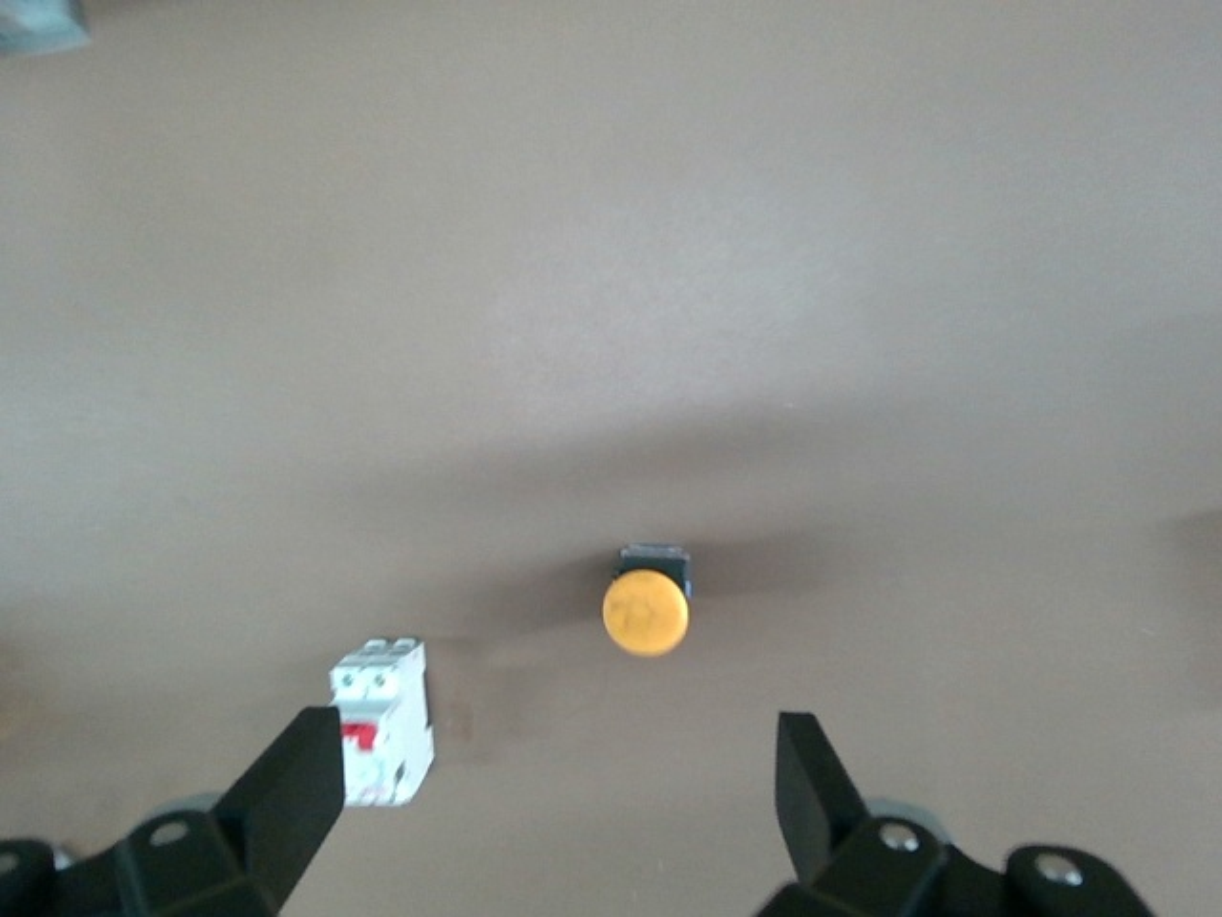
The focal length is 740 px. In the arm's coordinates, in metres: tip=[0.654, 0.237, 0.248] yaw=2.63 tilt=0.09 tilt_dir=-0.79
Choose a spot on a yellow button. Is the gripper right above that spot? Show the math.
Yellow button: at (642, 606)
Going straight down, the gripper lands at: (631, 527)
Offset right in the picture: about 0.009 m
Offset up in the picture: about -0.022 m
Picture right, in the arm's axes = (cos(yaw), sin(yaw)) = (cos(2.63), sin(2.63)) = (-0.872, 0.490)
Picture up, in the arm's axes = (-sin(yaw), cos(yaw)) = (-0.490, -0.872)
Move = offset right * picture right + offset up * picture up = 0.009 * (-0.872, 0.490) + (-0.022) * (-0.490, -0.872) = (0.003, 0.024) m
New position = tip + move = (0.654, 0.237) + (0.003, 0.024) = (0.657, 0.261) m
Length of the move = sqrt(0.003^2 + 0.024^2) = 0.024 m
Lined up (within 0.02 m)? 0.024 >= 0.02, so no
